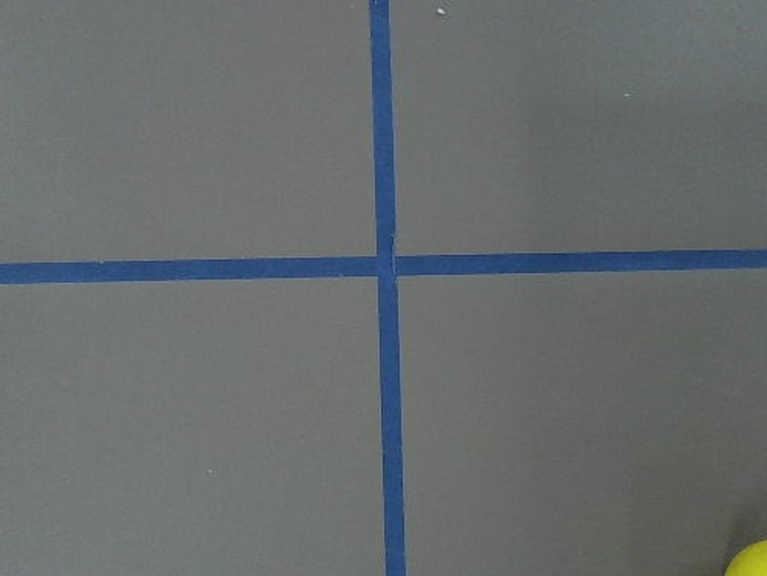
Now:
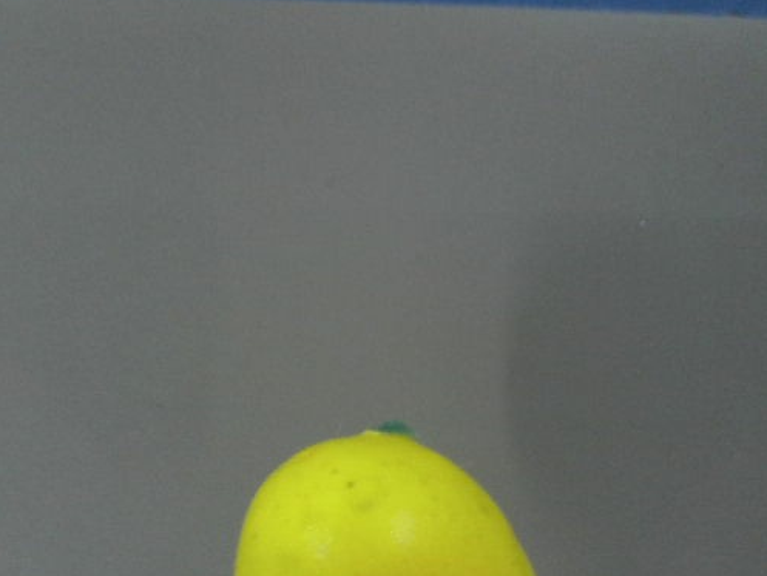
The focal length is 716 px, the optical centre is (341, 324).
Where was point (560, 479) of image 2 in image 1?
out of view
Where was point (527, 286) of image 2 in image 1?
out of view
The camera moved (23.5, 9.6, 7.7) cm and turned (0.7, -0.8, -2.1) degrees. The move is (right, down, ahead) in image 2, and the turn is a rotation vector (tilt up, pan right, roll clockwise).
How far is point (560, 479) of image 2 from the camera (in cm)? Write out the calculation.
Match in image 1: out of view, so can't triangulate
Estimated depth: about 28.0 cm
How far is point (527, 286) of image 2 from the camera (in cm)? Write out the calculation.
Match in image 1: out of view, so can't triangulate
Estimated depth: about 28.4 cm
